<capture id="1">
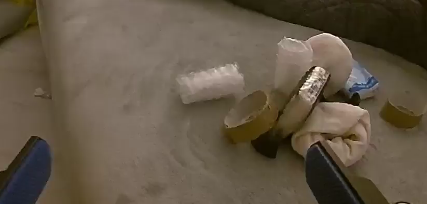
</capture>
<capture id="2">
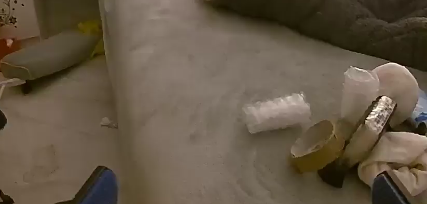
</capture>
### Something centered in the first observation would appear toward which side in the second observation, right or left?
right

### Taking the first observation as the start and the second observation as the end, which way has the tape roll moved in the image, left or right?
right

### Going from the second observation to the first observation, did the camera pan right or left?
right

